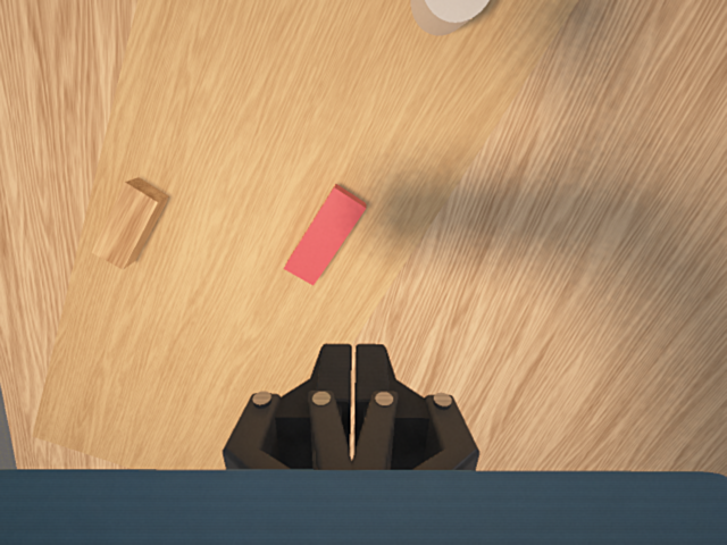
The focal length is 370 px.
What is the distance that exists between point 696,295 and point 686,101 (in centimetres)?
18.5

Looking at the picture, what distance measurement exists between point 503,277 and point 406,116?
171 millimetres

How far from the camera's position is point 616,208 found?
1.040 feet

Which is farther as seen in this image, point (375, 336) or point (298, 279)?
point (375, 336)

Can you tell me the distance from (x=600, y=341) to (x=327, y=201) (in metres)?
0.310

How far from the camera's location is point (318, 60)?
268 millimetres

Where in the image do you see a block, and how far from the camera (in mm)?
(325, 234), 307 mm

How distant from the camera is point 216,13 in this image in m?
0.256

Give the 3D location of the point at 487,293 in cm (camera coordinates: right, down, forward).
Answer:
(11.9, 2.0, 35.2)

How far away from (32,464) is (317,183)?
50.5 cm

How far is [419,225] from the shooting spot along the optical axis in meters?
0.321

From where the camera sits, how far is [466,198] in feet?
1.027

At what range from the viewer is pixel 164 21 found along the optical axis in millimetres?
258

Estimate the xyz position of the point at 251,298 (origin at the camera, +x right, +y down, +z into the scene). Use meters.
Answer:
(-0.107, 0.024, 0.352)

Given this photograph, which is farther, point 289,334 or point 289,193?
point 289,334

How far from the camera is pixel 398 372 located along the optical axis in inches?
15.47

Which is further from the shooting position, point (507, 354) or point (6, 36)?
point (507, 354)

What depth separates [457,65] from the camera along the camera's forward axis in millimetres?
269
